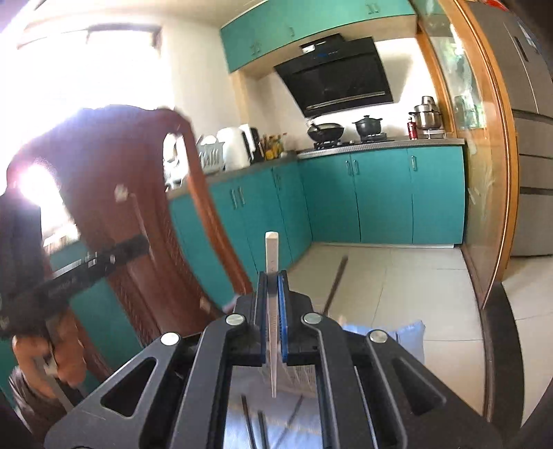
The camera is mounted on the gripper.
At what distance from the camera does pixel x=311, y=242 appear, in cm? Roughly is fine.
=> 183
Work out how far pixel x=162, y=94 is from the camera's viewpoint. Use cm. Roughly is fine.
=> 128
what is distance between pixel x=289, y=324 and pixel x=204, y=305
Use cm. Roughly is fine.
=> 38
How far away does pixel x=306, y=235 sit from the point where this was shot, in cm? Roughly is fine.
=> 174
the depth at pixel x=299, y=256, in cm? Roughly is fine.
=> 164
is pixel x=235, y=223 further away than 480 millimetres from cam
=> yes
